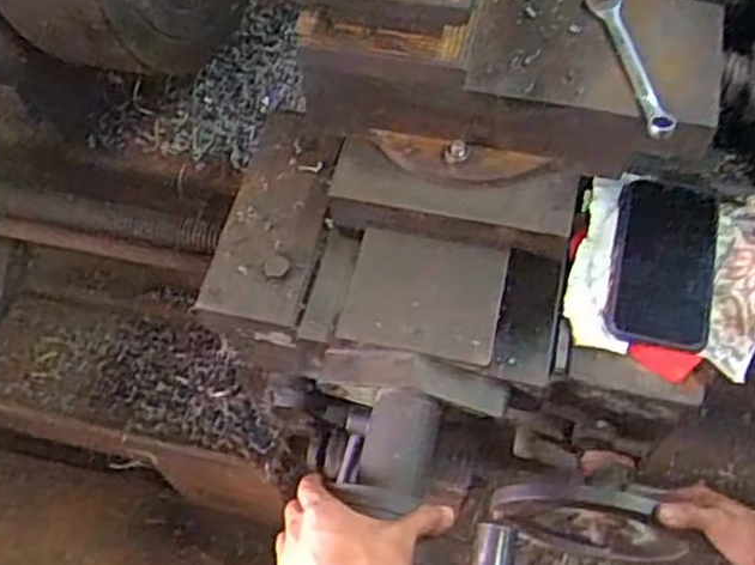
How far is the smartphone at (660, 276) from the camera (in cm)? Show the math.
Opposite edges: (674, 184), (652, 344)
Actual span parallel to the image plane ≈ 14.8 cm
Span in pixels = √((674 - 652)² + (344 - 184)²) = 162 px
Focal length ≈ 860 px
Depth = focal length · actual span / span in pixels = 860 · 14.8 / 162 = 78.6 cm
